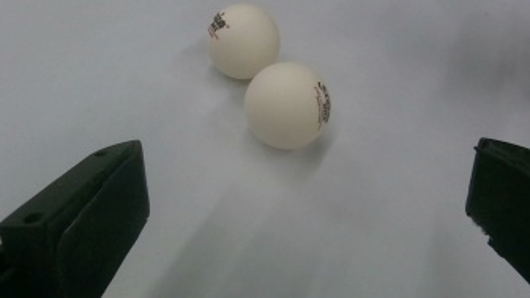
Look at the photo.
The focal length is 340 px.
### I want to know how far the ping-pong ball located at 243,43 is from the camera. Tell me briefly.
It's roughly 17.1cm from the lens.

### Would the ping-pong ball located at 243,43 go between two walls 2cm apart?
No.

